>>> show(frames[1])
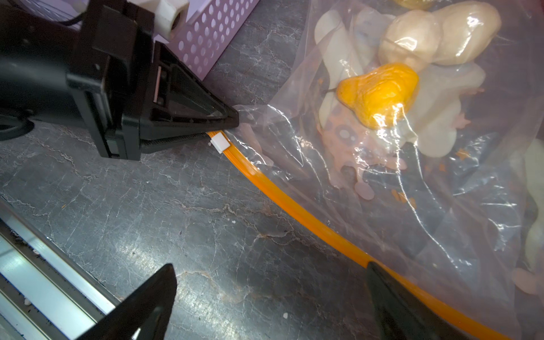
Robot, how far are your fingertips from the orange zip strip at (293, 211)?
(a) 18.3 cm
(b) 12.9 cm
b

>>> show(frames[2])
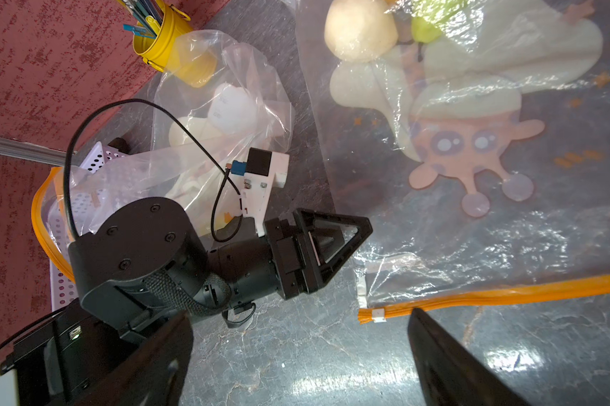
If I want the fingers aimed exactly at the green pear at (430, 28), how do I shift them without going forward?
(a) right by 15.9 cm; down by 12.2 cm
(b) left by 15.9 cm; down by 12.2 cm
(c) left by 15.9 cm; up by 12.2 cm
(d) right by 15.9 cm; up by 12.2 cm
d

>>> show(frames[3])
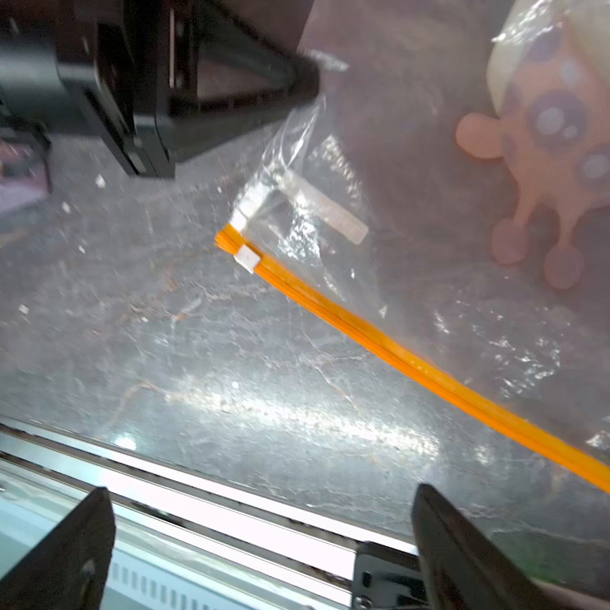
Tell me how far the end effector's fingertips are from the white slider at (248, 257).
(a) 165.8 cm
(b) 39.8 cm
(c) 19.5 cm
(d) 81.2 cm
c

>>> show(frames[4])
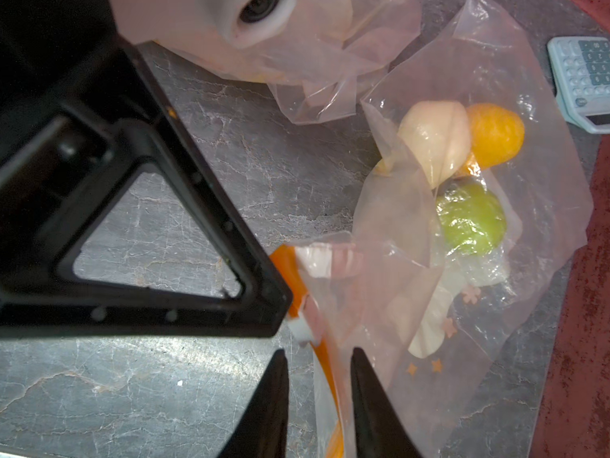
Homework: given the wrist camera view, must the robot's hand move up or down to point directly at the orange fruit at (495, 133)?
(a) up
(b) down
a

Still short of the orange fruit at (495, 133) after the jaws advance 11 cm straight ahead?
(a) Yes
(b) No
a

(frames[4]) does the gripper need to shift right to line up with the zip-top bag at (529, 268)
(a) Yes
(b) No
a

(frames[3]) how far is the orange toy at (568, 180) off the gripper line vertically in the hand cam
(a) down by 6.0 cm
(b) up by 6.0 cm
b

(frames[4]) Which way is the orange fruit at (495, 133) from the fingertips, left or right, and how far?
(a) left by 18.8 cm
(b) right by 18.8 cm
b

